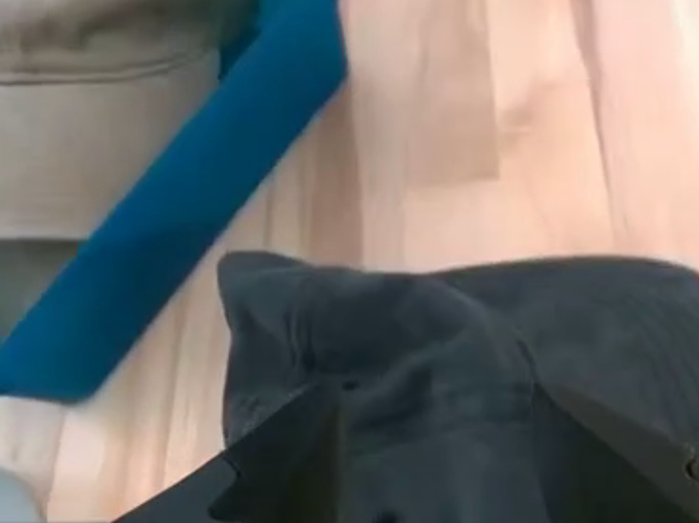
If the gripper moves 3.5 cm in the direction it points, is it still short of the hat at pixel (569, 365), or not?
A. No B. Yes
B
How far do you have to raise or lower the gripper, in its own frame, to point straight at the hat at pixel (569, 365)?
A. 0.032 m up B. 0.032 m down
B
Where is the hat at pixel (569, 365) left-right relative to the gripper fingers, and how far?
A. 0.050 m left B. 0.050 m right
B
